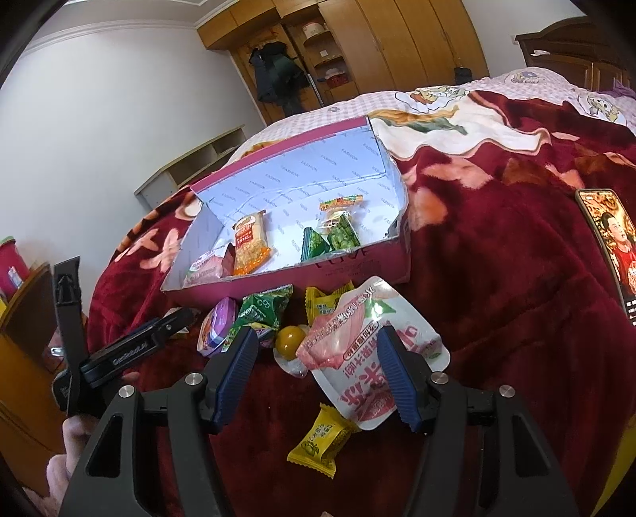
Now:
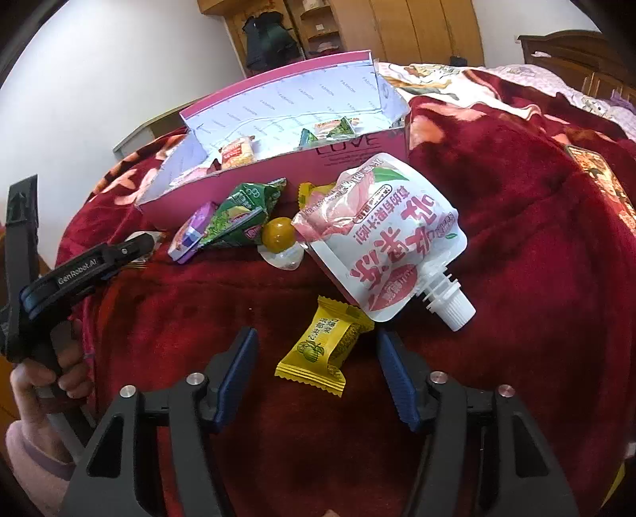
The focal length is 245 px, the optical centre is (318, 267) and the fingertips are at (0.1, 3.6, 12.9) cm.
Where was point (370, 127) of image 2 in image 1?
[375, 200]
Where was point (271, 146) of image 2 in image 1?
[281, 224]
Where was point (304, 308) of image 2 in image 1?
[310, 411]
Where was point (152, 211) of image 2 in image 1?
[176, 297]
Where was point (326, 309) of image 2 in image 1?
[327, 412]
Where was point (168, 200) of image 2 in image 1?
[189, 291]
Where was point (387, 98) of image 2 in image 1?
[389, 168]
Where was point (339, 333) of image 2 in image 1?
[331, 437]
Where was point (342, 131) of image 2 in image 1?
[342, 232]
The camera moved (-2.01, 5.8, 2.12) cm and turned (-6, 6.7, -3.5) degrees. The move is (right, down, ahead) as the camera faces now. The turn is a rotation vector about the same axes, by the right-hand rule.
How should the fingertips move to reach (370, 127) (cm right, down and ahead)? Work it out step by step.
Same point in image 1: (375, 200)
Lens distortion: too large to triangulate
Depth ≈ 24.0 cm
Right of the camera ≈ 5.8 cm
Down from the camera ≈ -15.8 cm
From the fingertips = (right, down, depth) − fingertips = (5.8, -15.8, 24.0) − (0.1, 3.6, 12.9) = (5.7, -19.4, 11.1) cm
If I closed now, would that point be between the fingertips? no
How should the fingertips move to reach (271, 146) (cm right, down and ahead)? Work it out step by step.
Same point in image 1: (281, 224)
Lens distortion: too large to triangulate
Depth ≈ 27.5 cm
Right of the camera ≈ -5.9 cm
Down from the camera ≈ -15.1 cm
From the fingertips = (right, down, depth) − fingertips = (-5.9, -15.1, 27.5) − (0.1, 3.6, 12.9) = (-6.0, -18.7, 14.6) cm
If I closed now, would that point be between the fingertips? no
